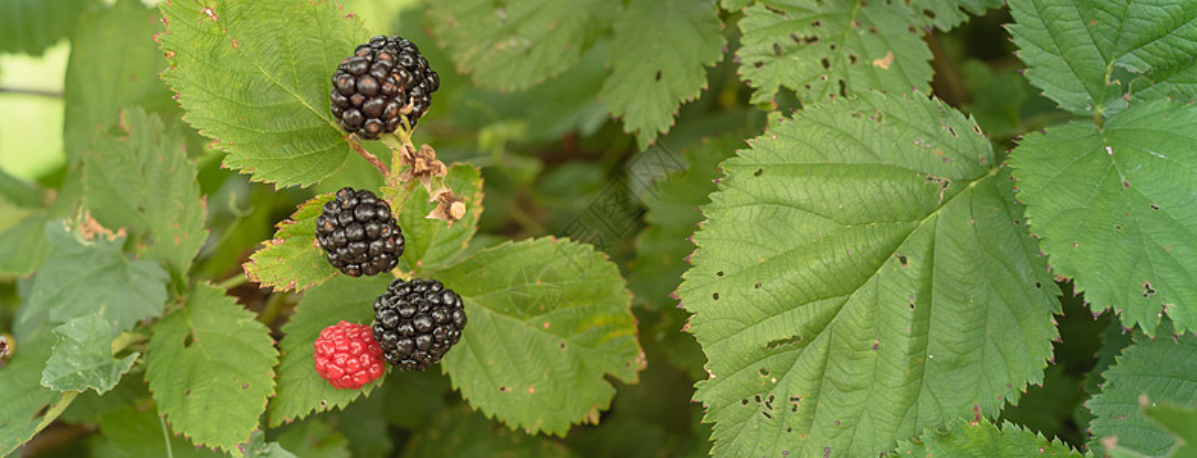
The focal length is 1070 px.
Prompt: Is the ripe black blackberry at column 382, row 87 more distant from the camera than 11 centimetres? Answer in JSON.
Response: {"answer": true}

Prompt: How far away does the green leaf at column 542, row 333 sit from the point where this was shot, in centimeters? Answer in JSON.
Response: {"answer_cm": 26.4}

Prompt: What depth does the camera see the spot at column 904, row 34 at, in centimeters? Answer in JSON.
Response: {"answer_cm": 26.2}

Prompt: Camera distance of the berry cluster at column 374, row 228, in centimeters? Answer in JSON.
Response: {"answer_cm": 21.6}

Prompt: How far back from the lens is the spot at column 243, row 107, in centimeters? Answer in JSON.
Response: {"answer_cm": 23.1}

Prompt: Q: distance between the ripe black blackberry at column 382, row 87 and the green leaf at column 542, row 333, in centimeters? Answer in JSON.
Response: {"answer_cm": 8.0}

